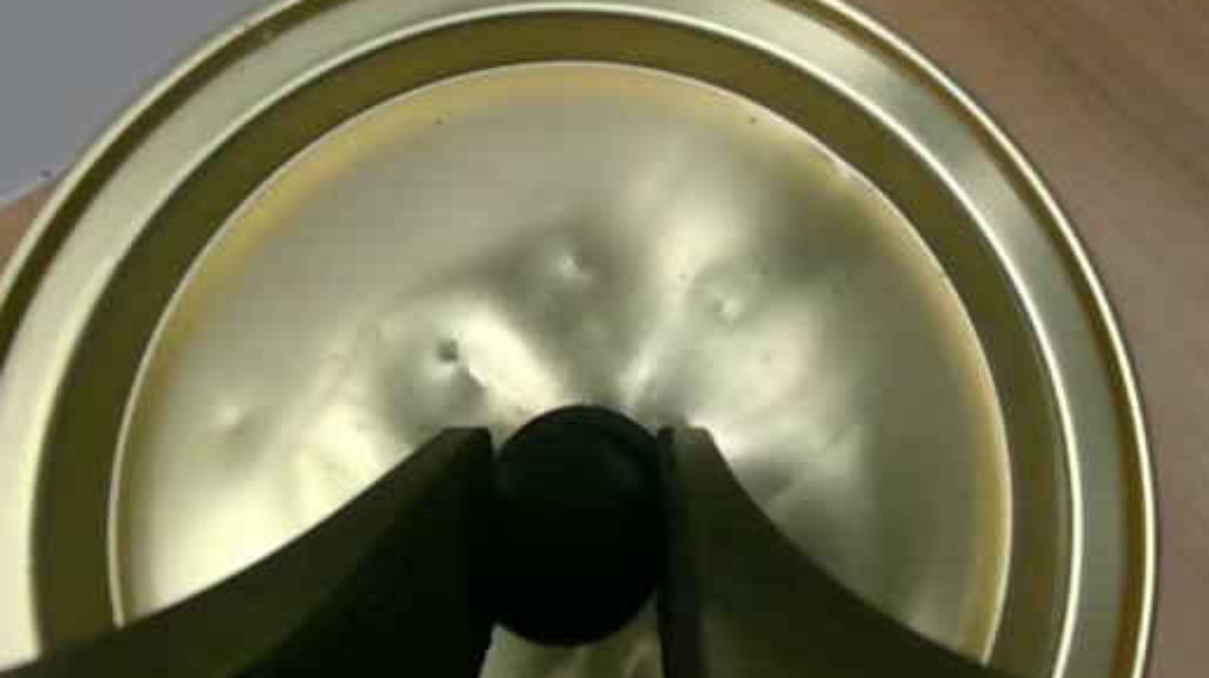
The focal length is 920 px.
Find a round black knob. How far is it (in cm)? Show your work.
Pixel: (576, 507)
Edges: (577, 407), (577, 643)
Size in pixels = 643 - 407 = 236 px
True size ~ 2.8 cm
Distance = focal length * true size / size in pixels = 920 * 2.8 / 236 = 10.9 cm
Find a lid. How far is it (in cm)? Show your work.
Pixel: (494, 179)
Edges: (1, 286), (1131, 377)
Size in pixels = sqrt((1131 - 1)**2 + (377 - 286)**2) = 1134 px
True size ~ 17.5 cm
Distance = focal length * true size / size in pixels = 920 * 17.5 / 1134 = 14.2 cm
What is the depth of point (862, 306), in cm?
15.7
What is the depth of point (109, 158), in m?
0.144
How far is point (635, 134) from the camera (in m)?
0.160
